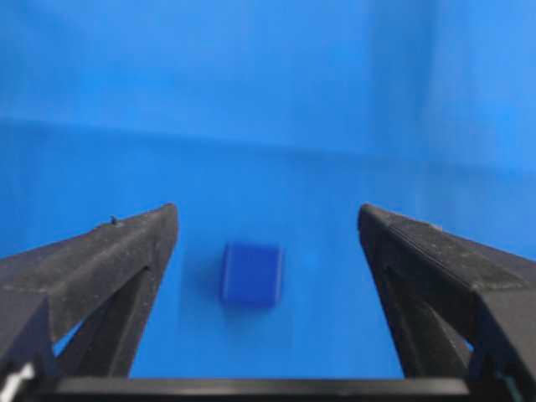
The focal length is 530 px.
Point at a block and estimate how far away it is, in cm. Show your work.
Pixel: (251, 274)
Endpoints: (221, 274), (281, 276)
Apparent size = sqrt((281 - 221)**2 + (276 - 274)**2) = 60 px
Real size ~ 3.8 cm
Distance from the camera = focal length * real size / apparent size = 530 * 3.8 / 60 = 33.6 cm
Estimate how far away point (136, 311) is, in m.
0.136
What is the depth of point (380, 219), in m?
0.142
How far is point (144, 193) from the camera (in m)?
0.394
